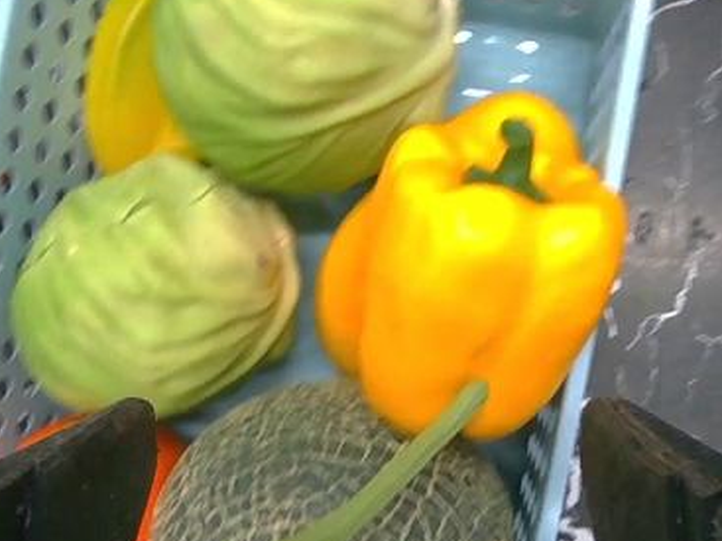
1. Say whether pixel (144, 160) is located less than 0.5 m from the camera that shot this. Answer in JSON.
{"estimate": true}
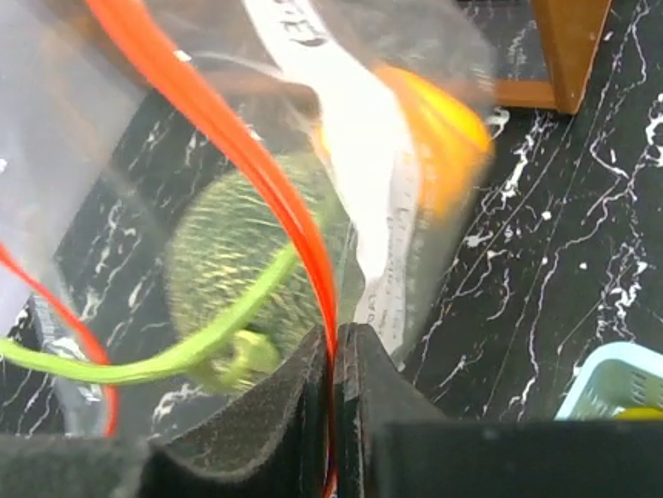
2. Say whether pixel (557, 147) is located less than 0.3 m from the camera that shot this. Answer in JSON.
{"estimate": false}
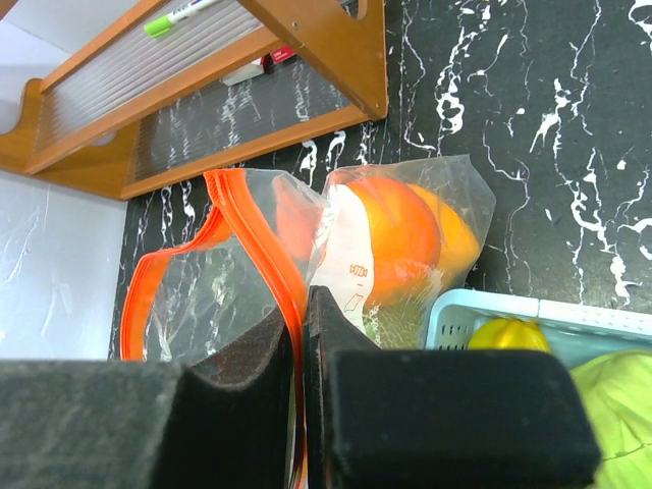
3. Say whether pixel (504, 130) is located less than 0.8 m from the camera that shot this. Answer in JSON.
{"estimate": true}
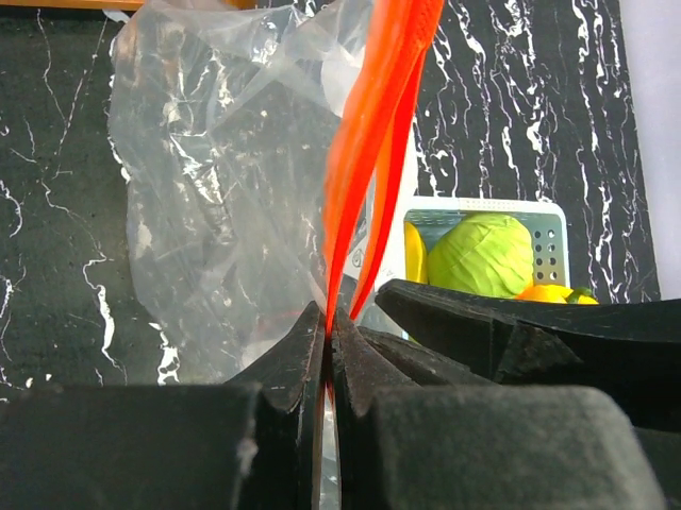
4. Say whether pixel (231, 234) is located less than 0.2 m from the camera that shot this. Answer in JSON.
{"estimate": false}
